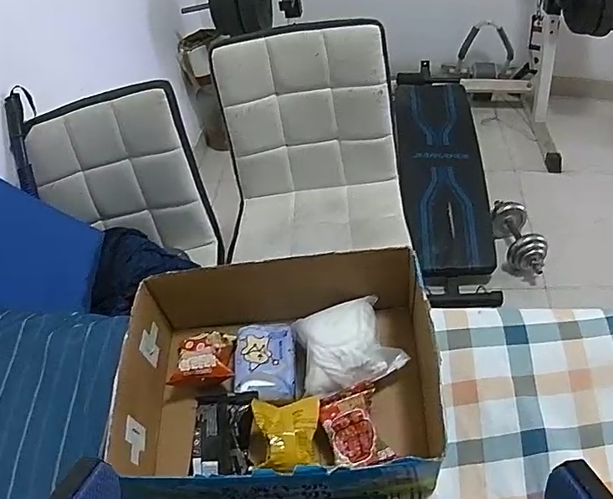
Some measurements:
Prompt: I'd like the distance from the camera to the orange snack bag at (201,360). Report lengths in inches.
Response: 23.3 in.

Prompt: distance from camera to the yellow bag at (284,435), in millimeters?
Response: 512 mm.

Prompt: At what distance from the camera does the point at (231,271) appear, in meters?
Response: 0.611 m.

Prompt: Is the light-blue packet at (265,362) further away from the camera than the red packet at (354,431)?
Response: Yes.

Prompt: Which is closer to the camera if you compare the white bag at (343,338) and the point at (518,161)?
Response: The white bag at (343,338).

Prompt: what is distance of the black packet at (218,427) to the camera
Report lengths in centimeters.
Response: 55.5 cm.

